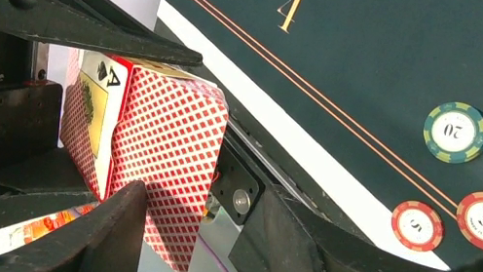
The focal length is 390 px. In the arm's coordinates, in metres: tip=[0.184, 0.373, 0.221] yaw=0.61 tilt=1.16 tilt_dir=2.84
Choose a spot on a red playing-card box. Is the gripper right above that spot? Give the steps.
Red playing-card box: at (140, 119)
Going straight down, the gripper lands at: (205, 190)
Error right in the picture ~ -0.013 m
Error up in the picture ~ 0.027 m
Picture right, in the arm's axes = (cos(yaw), sin(yaw)) = (cos(0.61), sin(0.61)) = (0.820, 0.573)
Picture up, in the arm's axes = (-sin(yaw), cos(yaw)) = (-0.573, 0.820)
Move = error right * picture right + error up * picture up = -0.013 * (0.820, 0.573) + 0.027 * (-0.573, 0.820) = (-0.026, 0.015) m
New position = tip + move = (0.184, 0.373) + (-0.026, 0.015) = (0.158, 0.388) m
Length of the move = sqrt((-0.026)**2 + 0.015**2) = 0.030 m
Lined up (within 0.02 m)? 0.030 >= 0.02, so no
